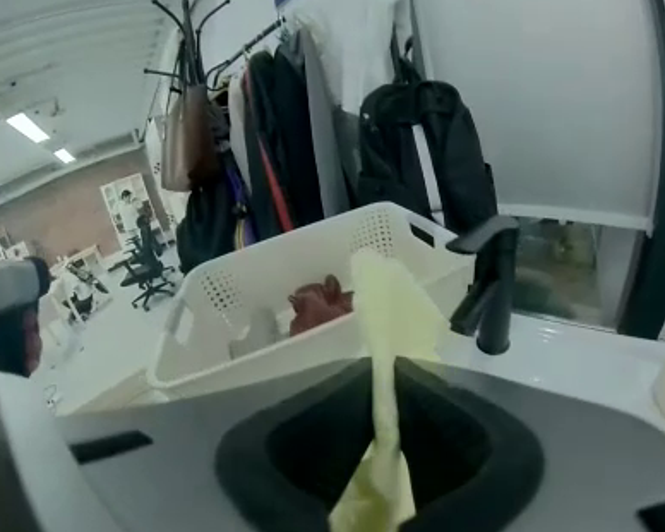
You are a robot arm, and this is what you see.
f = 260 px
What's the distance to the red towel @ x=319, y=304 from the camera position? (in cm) In this image, the depth of the red towel @ x=319, y=304 is roughly 39.7 cm.
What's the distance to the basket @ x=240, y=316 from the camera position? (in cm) In this image, the depth of the basket @ x=240, y=316 is roughly 45.6 cm.
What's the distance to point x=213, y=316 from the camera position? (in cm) In this image, the depth of point x=213, y=316 is roughly 41.9 cm.
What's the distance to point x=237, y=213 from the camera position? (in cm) In this image, the depth of point x=237, y=213 is roughly 81.1 cm.
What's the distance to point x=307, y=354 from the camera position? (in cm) In this image, the depth of point x=307, y=354 is roughly 23.1 cm.
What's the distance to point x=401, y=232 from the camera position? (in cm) In this image, the depth of point x=401, y=232 is roughly 41.4 cm.
